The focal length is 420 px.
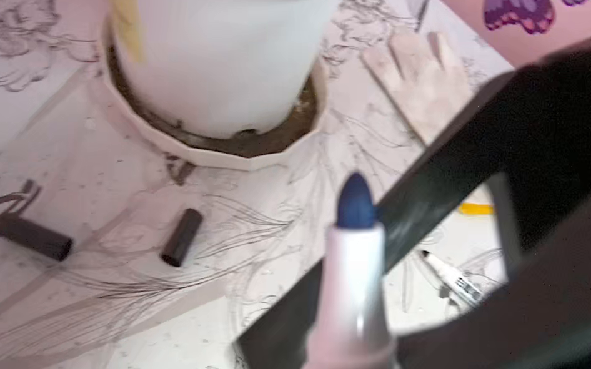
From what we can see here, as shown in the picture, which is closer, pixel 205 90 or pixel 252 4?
pixel 252 4

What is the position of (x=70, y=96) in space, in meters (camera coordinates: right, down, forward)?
(-0.145, -0.051, 0.308)

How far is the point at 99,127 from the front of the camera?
11.90 inches

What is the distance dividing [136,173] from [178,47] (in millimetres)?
83

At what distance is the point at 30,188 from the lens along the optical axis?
0.878ft

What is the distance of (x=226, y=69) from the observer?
0.870 feet

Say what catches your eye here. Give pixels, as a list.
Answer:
- white pen (347, 298)

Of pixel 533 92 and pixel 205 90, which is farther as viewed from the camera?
pixel 205 90

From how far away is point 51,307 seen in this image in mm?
236

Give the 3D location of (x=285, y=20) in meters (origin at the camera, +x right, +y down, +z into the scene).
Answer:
(-0.003, -0.080, 0.241)

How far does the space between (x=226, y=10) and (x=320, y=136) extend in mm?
144

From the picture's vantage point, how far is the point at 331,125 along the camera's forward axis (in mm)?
366

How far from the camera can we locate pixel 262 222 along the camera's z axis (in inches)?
11.79

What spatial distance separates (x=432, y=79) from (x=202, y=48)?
0.26 metres

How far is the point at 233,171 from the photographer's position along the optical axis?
315mm

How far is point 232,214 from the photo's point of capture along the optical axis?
296 mm

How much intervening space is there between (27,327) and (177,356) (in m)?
0.07

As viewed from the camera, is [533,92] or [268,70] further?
[268,70]
